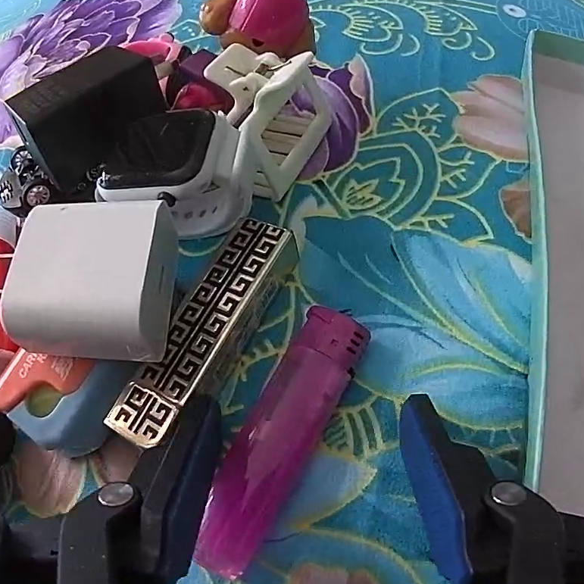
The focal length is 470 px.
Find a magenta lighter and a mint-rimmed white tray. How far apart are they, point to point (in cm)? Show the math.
Magenta lighter: at (284, 441), depth ≈ 11.7 cm
Mint-rimmed white tray: at (542, 221), depth ≈ 11.9 cm
Offset in the image plane ≈ 9.4 cm
Depth offset = 11.9 − 11.7 = 0.2 cm
Distance = √(offset in the image plane² + depth offset²) = √(9.4² + 0.2²) = 9.4 cm
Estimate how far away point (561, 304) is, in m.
0.136
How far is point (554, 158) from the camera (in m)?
0.168
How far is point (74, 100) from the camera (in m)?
0.130
